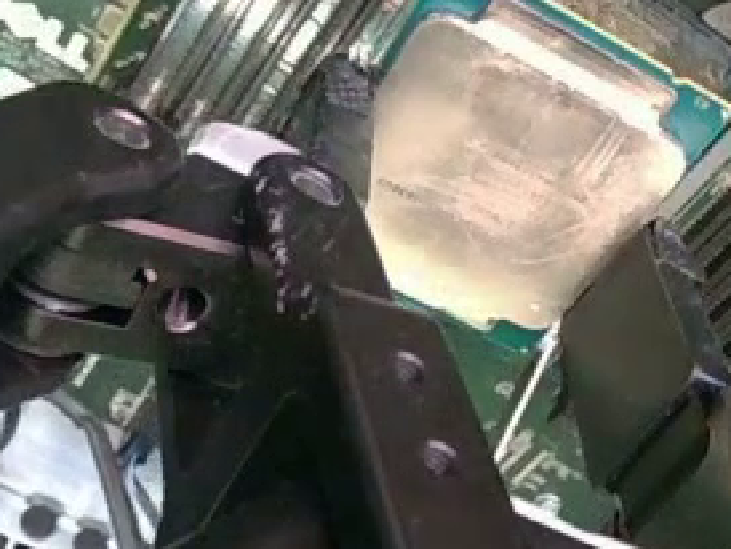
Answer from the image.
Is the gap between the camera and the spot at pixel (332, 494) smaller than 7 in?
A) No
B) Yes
B
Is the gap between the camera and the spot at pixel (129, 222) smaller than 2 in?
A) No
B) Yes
A
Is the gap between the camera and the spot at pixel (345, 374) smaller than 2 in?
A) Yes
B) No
B
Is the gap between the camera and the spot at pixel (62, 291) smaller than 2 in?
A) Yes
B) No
B
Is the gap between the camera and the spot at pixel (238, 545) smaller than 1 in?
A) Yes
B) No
B
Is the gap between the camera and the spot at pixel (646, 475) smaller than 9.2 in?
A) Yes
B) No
A
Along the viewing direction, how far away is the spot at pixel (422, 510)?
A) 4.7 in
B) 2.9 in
B
